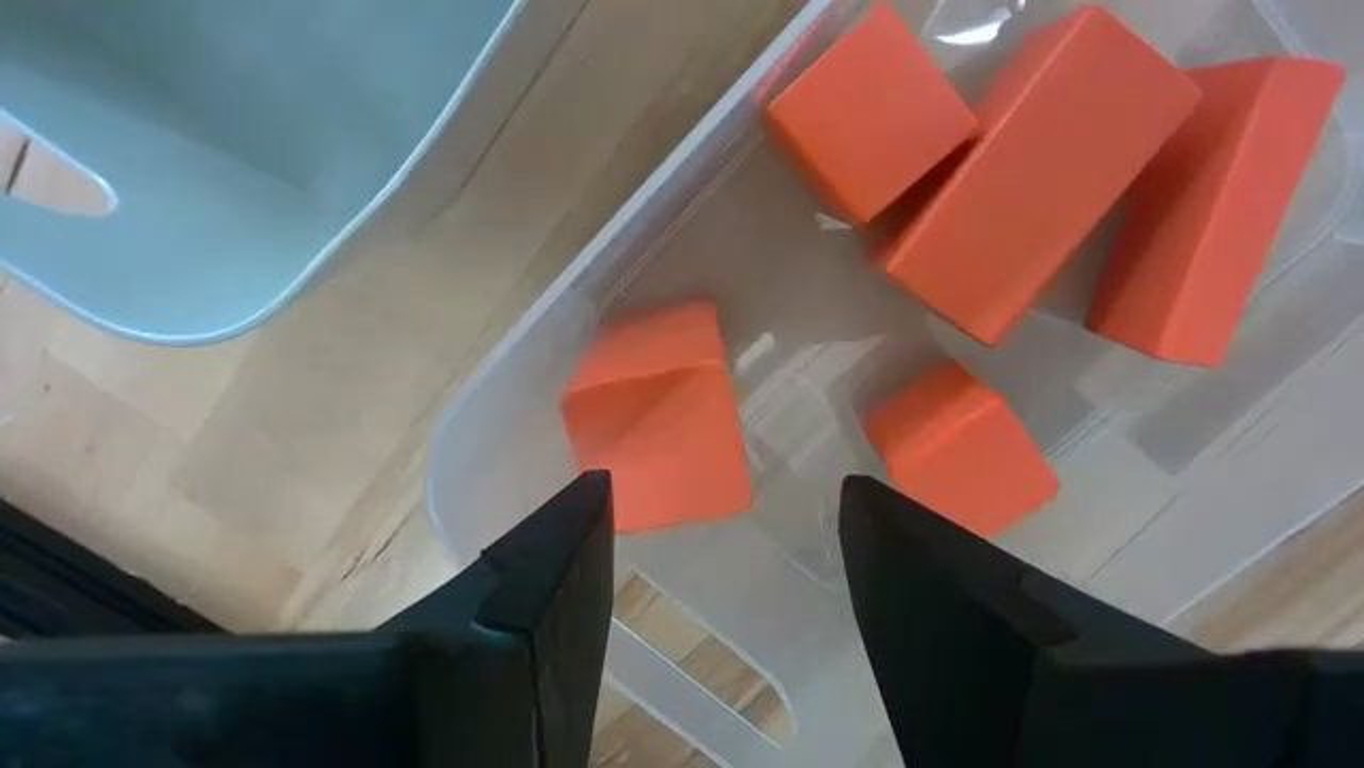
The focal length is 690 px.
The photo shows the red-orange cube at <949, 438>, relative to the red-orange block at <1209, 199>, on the left.
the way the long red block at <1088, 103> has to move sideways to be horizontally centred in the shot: left.
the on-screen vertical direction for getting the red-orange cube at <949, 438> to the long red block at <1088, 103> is up
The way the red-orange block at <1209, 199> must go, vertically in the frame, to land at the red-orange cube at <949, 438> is down.
